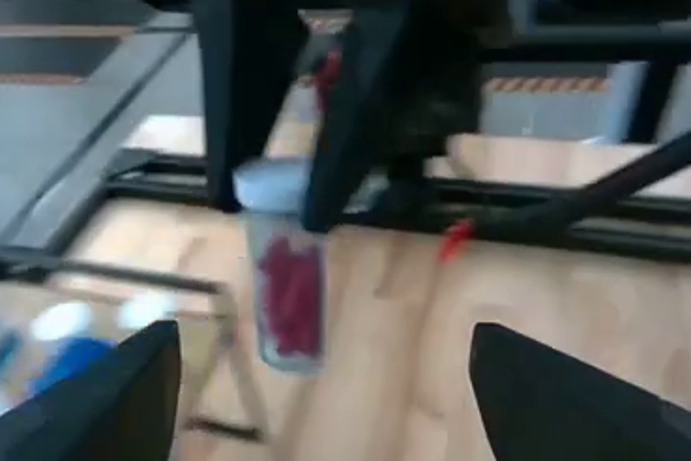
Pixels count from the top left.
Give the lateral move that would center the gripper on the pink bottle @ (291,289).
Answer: 0.005 m to the left
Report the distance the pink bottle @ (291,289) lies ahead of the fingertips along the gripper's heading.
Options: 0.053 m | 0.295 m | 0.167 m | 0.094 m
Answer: 0.053 m
